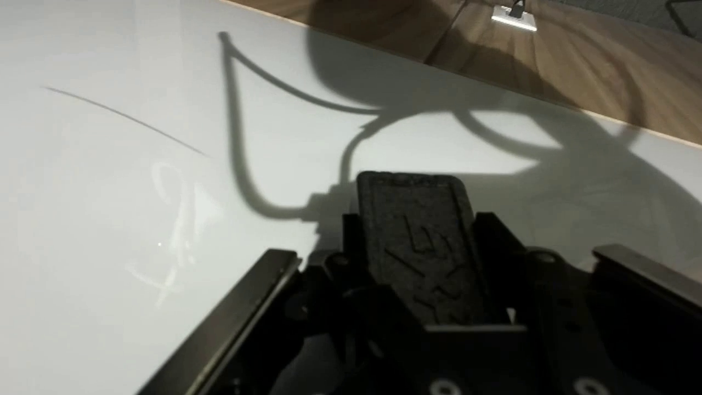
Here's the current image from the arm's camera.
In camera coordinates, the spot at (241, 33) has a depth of 44cm.
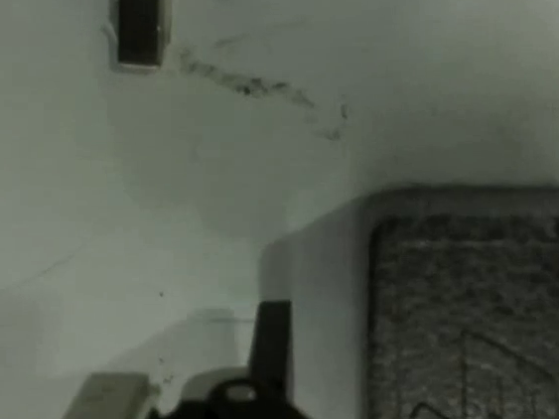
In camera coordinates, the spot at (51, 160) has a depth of 18cm.
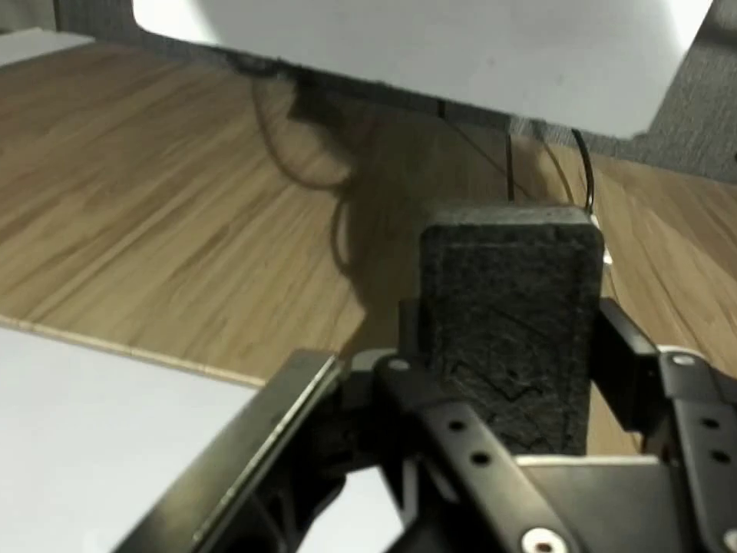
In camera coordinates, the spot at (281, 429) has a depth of 10cm.
